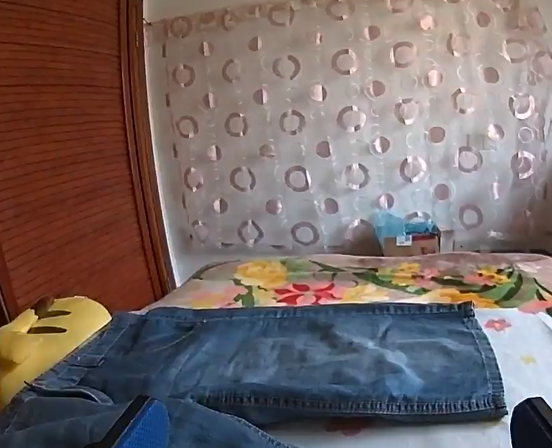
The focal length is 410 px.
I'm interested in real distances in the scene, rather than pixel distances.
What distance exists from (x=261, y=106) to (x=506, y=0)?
1091 millimetres

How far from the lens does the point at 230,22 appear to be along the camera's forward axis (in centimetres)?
162.8

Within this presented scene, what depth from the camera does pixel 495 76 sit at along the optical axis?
4.541 feet

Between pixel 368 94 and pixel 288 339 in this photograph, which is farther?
pixel 368 94

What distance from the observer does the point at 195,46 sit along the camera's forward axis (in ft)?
5.541

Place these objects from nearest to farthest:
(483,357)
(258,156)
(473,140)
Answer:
(483,357)
(473,140)
(258,156)

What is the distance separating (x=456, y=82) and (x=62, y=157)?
138.0 cm

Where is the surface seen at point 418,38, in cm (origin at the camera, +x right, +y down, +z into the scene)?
(51.9, -74.4, 143.9)

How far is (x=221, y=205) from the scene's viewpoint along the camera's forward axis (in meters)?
1.805

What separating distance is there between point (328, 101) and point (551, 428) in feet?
5.303

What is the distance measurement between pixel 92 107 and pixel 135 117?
212 millimetres

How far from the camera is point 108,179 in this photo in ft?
4.114

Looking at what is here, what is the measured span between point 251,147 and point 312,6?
64.3 cm

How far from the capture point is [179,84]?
174.7 cm

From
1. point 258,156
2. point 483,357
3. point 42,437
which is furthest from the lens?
point 258,156

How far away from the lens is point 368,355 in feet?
0.985

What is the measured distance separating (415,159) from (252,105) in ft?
2.286

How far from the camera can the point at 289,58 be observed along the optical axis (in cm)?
159.7

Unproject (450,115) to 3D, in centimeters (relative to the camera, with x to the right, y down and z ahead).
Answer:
(65.5, -43.8, 147.2)

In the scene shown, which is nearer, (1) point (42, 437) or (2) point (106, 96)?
(1) point (42, 437)

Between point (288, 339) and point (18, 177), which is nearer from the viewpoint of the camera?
point (288, 339)

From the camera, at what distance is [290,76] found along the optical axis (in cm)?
161.2

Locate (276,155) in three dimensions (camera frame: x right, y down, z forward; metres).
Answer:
(0.000, -0.281, 1.700)
